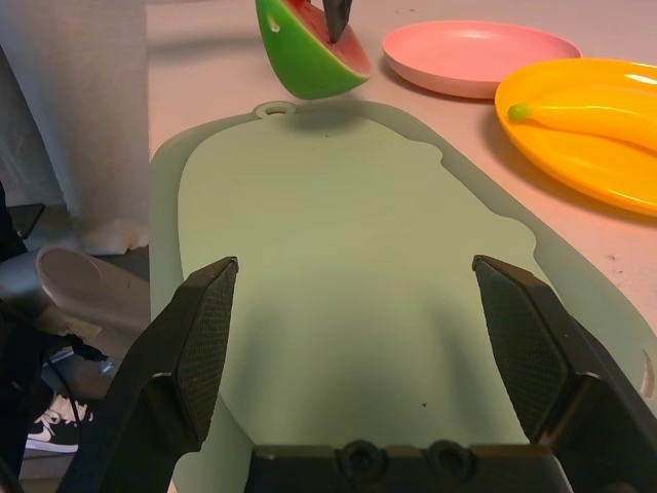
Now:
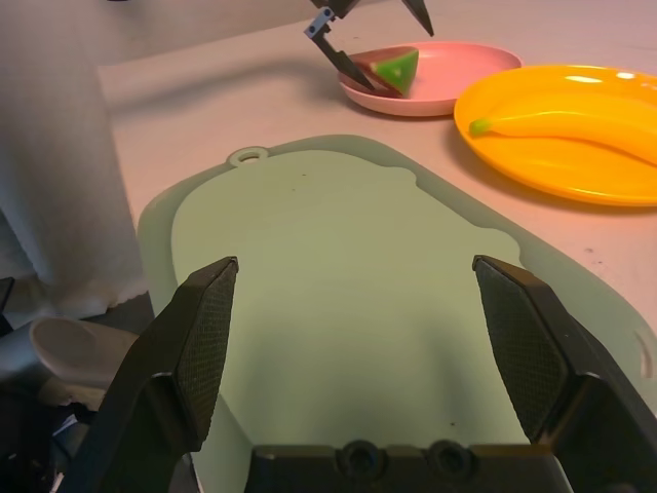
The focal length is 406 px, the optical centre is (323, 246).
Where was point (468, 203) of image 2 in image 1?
[491, 190]
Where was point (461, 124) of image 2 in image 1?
[500, 107]
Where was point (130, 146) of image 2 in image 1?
[161, 85]
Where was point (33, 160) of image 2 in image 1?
[74, 93]
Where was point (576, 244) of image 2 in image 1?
[598, 249]
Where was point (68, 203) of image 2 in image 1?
[102, 141]
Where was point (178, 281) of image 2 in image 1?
[179, 220]
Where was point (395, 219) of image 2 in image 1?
[411, 193]
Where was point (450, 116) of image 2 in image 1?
[491, 100]
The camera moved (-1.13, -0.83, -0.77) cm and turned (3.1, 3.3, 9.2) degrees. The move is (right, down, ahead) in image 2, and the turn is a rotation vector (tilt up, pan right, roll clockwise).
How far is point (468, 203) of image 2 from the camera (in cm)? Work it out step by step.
In image 1: (491, 190)
Lens distortion: small
Corrected for the turn = (491, 190) rotated by (-3.1, -3.3, -9.2) degrees = (454, 190)
Parallax in x = 454 - 468 = -14 px
Pixels from centre = 454 - 323 = 131 px
Depth = (focal length × move right - pixels from centre × move ahead) / parallax = (406 × (-1.13) - 131 × (-0.77)) / (-14) = (-458.78 - (-100.87)) / (-14) = -357.91 / (-14) = 25.6 cm
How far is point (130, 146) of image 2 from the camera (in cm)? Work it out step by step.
In image 1: (161, 85)
Lens distortion: small
Corrected for the turn = (161, 85) rotated by (-3.1, -3.3, -9.2) degrees = (114, 136)
Parallax in x = 114 - 130 = -16 px
Pixels from centre = 114 - 323 = -209 px
Depth = (focal length × move right - pixels from centre × move ahead) / parallax = (406 × (-1.13) - (-209) × (-0.77)) / (-16) = (-458.78 - 160.93) / (-16) = -619.71 / (-16) = 38.7 cm
